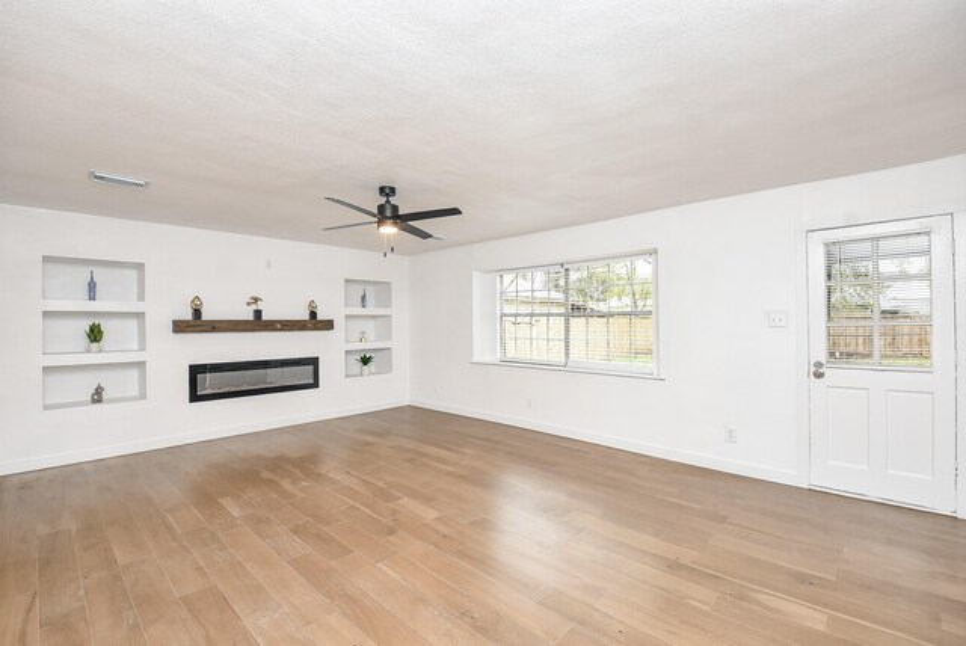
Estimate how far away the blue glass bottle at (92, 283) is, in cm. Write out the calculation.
Edges: (92, 269), (91, 301)
Physical size: about 33.6 cm
Apparent size = sqrt((92 - 91)^2 + (301 - 269)^2) = 32 px
Focal length: about 440 px
Distance from the camera = focal length * physical size / apparent size = 440 * 33.6 / 32 = 462.0 cm
